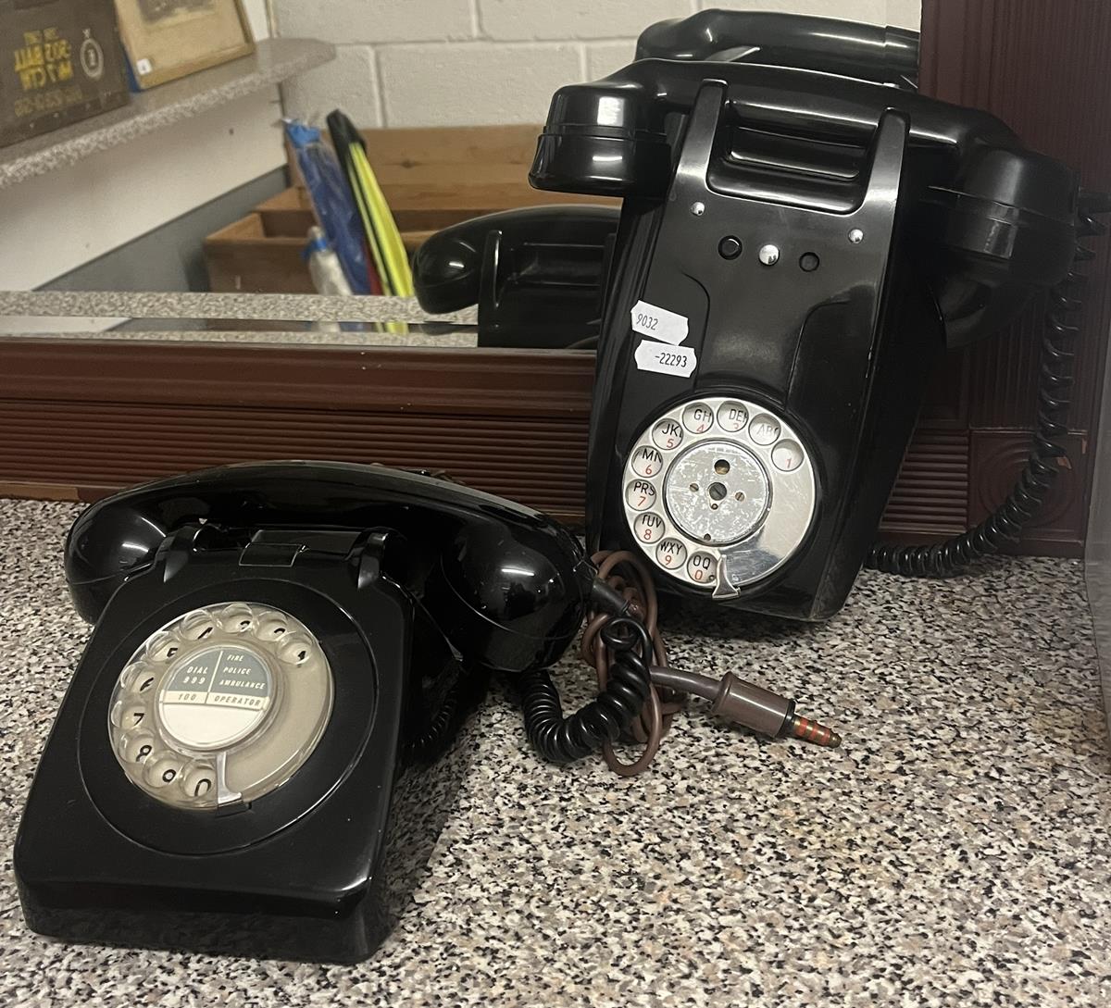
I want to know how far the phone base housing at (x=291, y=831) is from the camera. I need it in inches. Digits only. 28.7
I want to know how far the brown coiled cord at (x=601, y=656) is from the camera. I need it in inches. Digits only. 32.9
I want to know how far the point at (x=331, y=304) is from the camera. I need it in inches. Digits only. 42.1
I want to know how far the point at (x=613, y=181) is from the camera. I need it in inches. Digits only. 33.5
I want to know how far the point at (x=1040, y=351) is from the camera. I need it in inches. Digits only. 36.7
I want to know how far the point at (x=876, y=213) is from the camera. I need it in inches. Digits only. 32.9
